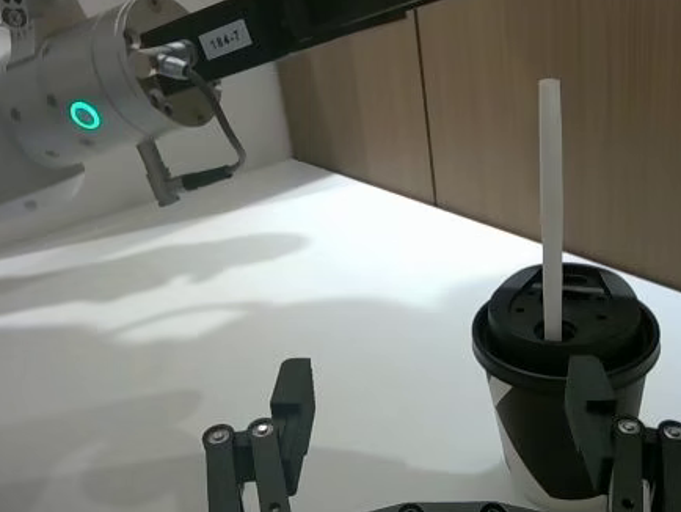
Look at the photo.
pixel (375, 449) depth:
38.3 cm
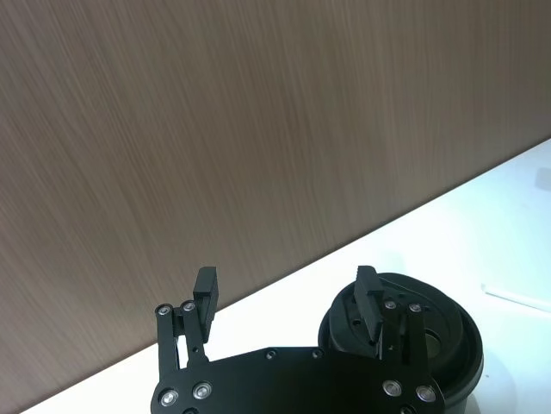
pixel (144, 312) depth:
37.3 cm
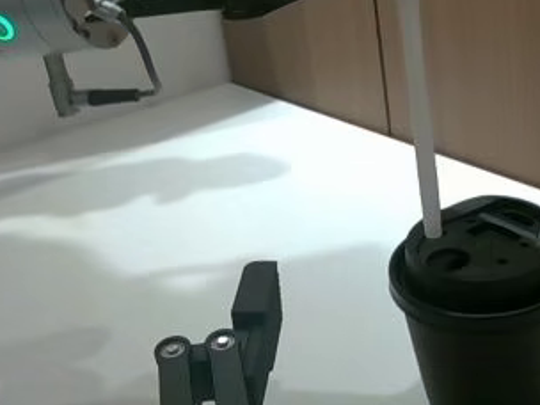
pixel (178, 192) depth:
69.4 cm
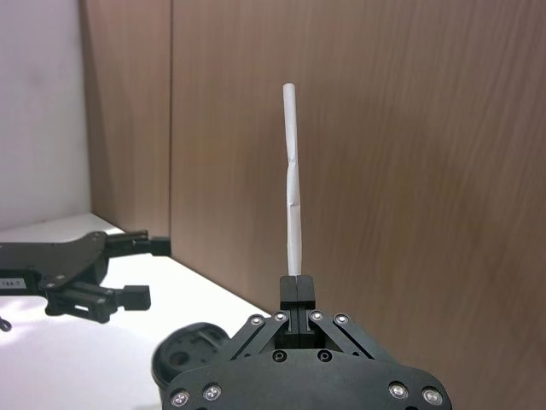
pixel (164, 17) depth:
61.6 cm
